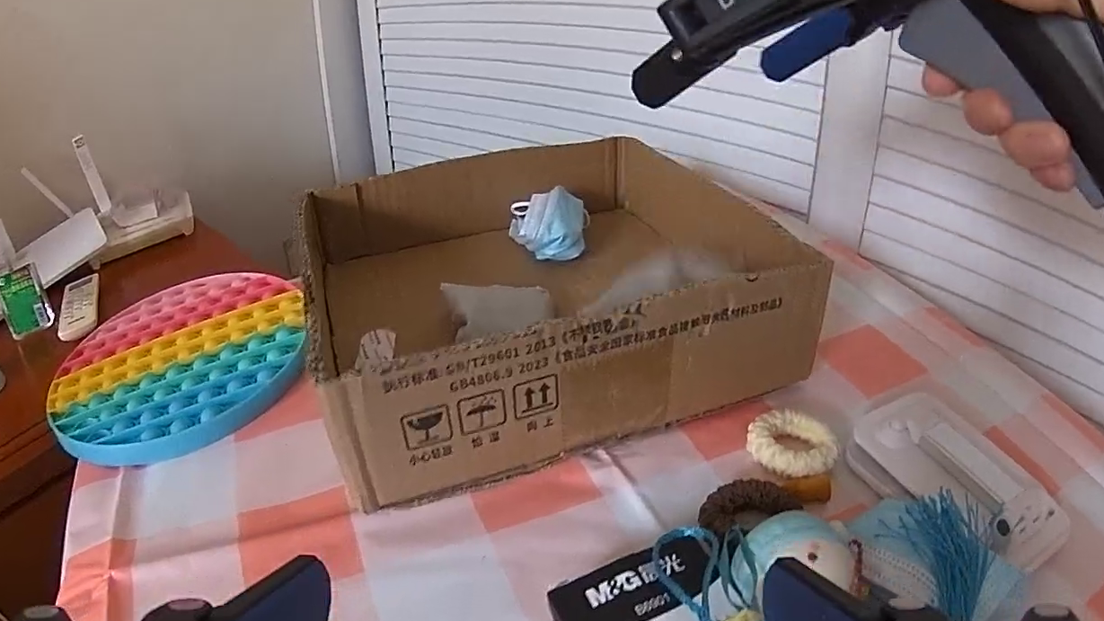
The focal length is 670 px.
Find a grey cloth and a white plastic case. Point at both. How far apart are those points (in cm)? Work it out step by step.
Grey cloth: pixel (492, 309), depth ≈ 36.0 cm
White plastic case: pixel (959, 471), depth ≈ 27.0 cm
Offset in the image plane ≈ 23.7 cm
Depth offset = 36.0 - 27.0 = 9.0 cm
Total distance = sqrt(offset in the image plane^2 + depth offset^2) = sqrt(23.7^2 + 9.0^2) = 25.4 cm
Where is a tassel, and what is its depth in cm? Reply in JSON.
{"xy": [941, 556], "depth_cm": 21.9}
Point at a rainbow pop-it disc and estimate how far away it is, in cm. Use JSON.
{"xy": [182, 368], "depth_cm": 37.7}
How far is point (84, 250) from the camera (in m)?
0.634
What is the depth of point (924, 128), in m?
0.425
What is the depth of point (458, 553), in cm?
28.2
